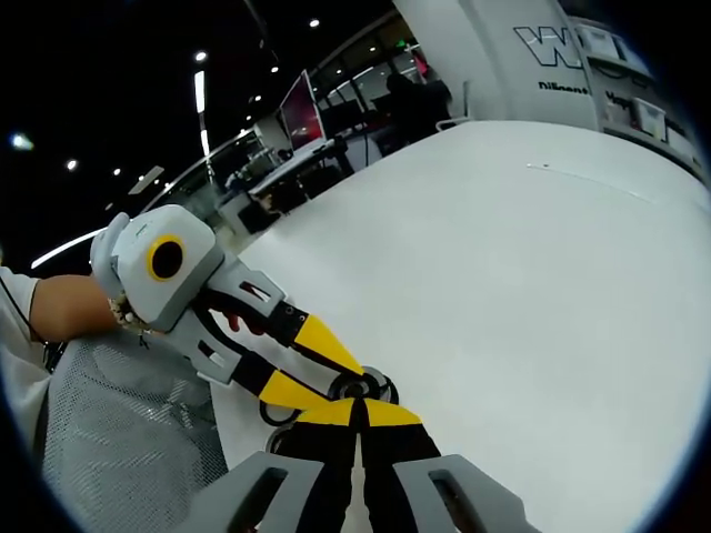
I want the depth gap: how far behind the point at <230, 177> is the point at <212, 141>?
(a) 0.35 m
(b) 0.59 m
b
Estimate the true distance between the point at <262, 227> and the point at <339, 188>.
(a) 1.83 m
(b) 2.99 m
(c) 1.13 m
b
How much further from the lens than the point at <434, 195> is the point at <458, 107>?
(a) 1.94 m
(b) 3.07 m
(c) 1.23 m
(d) 0.78 m
c
closest to cam between the point at <339, 188> and the point at <262, 227>?
(a) the point at <339, 188>
(b) the point at <262, 227>
a
The point at <446, 119> is how far from the camera?
(a) 1.63 m
(b) 0.93 m
a
In the actual world, the point at <212, 141> is how far from the point at <230, 177>?
(a) 5.09 m
(b) 2.50 m
(c) 3.57 m
(d) 1.76 m
d
Between the point at <434, 195> and the point at <458, 107>, how far is it?
(a) 3.63 m
(b) 1.18 m
(c) 2.07 m
c
